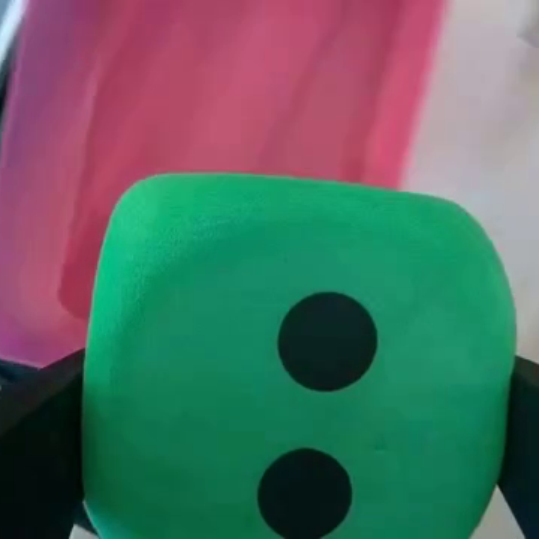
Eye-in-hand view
Prompt: Which is it for the green die to reach the translucent pink plastic tray located at <265, 87>: farther from the camera, or closer to it?
1: closer
2: farther
Response: 2: farther

Prompt: Image-space vertical direction needed to move the green die onto the translucent pink plastic tray located at <265, 87>: up or down?
1: down
2: up
Response: 2: up

